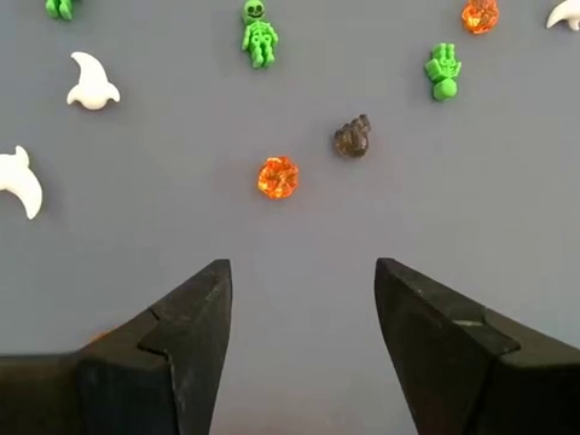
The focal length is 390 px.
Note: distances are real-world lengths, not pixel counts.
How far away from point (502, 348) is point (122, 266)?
17.9 centimetres

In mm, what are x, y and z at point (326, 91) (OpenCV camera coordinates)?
(21, -75, 236)

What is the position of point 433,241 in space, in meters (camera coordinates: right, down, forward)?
(0.090, 0.015, 0.256)

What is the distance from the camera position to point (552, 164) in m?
0.290

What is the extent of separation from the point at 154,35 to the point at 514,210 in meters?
0.254

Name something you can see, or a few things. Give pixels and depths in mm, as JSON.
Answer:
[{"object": "orange pumpkin", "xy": [277, 178], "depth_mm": 215}, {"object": "green skeleton", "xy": [259, 29], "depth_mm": 213}]

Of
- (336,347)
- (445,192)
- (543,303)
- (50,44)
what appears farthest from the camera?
(543,303)

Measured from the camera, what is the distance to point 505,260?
0.274 metres

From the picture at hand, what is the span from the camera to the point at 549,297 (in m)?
0.284

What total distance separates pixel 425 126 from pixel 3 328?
26.3cm

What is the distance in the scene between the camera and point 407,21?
256mm

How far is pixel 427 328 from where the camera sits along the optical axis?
3.16 inches

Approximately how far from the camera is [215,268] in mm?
97

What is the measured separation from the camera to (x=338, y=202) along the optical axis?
0.236 meters

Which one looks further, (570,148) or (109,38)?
(570,148)

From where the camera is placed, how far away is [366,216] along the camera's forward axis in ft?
0.792

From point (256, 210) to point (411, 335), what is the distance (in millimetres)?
143

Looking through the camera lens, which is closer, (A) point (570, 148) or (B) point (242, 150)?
(B) point (242, 150)
